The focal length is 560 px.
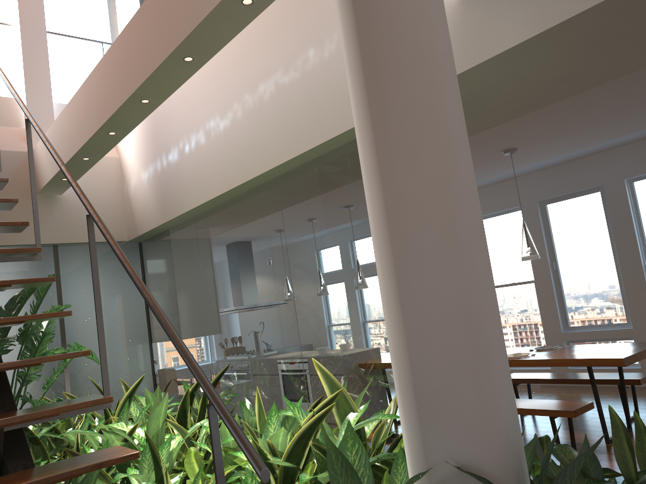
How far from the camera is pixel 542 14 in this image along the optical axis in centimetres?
206

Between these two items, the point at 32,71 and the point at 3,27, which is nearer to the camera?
the point at 32,71

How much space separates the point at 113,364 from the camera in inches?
201

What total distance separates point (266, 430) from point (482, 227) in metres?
1.54

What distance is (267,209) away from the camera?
3.74 m

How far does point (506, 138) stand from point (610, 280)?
3051 mm

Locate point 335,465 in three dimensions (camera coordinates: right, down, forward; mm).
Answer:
(35, 607, 1519)

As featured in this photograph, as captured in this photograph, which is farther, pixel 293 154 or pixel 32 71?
pixel 32 71

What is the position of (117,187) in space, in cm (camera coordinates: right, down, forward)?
(-196, -52, 533)

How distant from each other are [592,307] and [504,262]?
1.32 m

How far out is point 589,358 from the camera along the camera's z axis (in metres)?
4.34

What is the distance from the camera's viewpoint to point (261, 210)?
12.5ft

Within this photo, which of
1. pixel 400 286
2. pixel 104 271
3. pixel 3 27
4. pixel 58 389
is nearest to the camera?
pixel 400 286

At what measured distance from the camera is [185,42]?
264cm

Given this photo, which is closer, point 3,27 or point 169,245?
point 169,245

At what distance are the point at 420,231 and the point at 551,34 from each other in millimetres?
1120

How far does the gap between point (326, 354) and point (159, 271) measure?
94.4 inches

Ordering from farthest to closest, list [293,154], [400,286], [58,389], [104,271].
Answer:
[104,271] → [58,389] → [293,154] → [400,286]

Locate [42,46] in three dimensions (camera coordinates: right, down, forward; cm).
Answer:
(-260, -181, 518)

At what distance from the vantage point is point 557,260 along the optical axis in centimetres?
707

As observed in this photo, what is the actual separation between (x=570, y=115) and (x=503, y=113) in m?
1.46

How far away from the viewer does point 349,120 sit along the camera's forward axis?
9.45 feet

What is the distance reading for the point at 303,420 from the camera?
2.40 meters
